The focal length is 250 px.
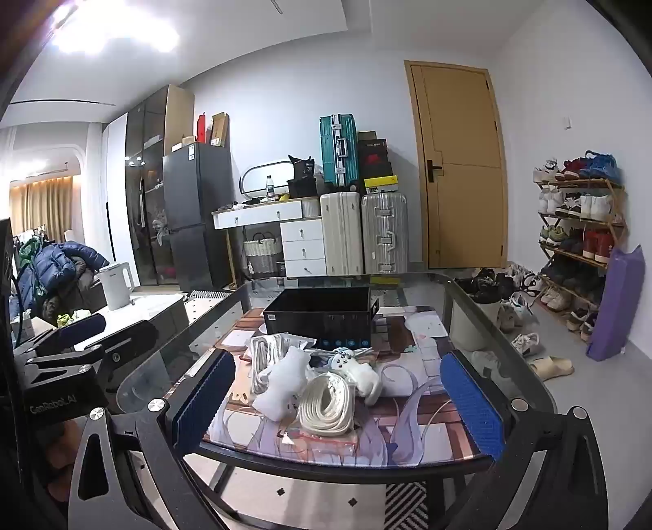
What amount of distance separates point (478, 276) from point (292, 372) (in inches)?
72.20

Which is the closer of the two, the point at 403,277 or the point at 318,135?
the point at 403,277

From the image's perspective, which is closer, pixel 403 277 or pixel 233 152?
pixel 403 277

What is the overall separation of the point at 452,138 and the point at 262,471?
256.4 cm

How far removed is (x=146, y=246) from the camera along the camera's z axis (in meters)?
2.218

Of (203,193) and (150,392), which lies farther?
(203,193)

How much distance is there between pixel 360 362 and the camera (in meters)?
0.371

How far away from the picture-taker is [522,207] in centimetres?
175.6

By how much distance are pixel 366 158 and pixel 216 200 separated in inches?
56.05

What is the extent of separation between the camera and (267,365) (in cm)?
32.2

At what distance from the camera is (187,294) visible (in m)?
2.110

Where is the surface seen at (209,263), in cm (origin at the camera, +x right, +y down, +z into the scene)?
(-117.3, -16.5, 206.7)

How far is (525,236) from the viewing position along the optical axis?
177.2 cm

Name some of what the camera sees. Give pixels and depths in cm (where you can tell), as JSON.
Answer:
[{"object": "white rope coil", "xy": [326, 404]}, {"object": "black box", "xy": [322, 316], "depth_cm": 38.4}]

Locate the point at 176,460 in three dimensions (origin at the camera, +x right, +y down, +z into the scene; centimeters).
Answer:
(-4.2, 4.7, 4.2)

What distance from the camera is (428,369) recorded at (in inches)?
13.17

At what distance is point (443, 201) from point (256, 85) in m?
2.297

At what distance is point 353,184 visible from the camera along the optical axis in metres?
1.799
